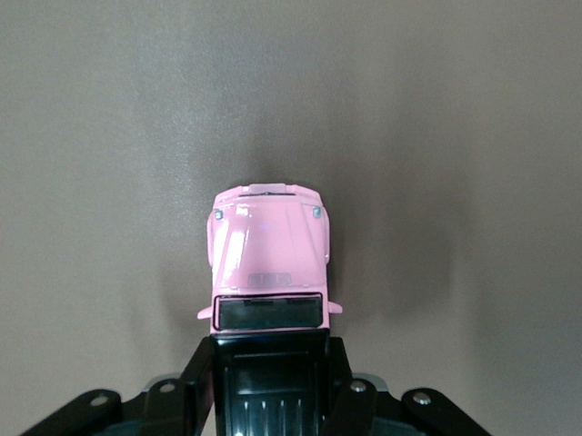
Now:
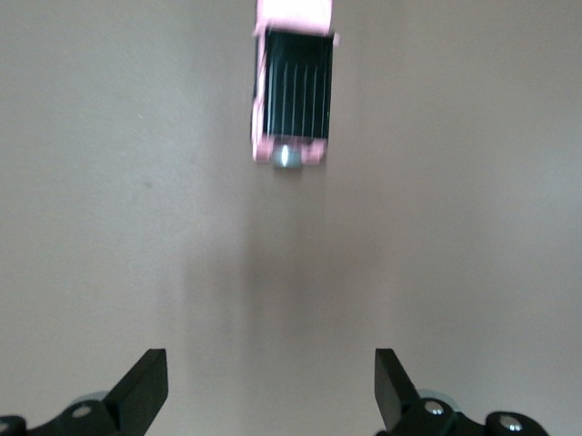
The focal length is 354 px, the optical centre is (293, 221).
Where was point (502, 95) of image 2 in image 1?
out of view
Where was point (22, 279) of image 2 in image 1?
out of view
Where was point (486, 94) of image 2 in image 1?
out of view
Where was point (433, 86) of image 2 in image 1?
[541, 414]
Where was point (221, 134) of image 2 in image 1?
out of view
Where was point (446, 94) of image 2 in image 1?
[562, 421]
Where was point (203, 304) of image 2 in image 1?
out of view
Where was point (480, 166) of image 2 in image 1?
out of view
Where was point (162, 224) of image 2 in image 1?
out of view
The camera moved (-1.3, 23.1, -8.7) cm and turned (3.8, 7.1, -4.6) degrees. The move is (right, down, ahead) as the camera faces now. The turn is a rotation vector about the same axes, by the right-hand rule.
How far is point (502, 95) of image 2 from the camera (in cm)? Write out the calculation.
Match in image 1: out of view, so can't triangulate
Depth by eye ~ 28.8 cm
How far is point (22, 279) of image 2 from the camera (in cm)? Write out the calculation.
Match in image 1: out of view, so can't triangulate
Depth by eye ~ 24.4 cm
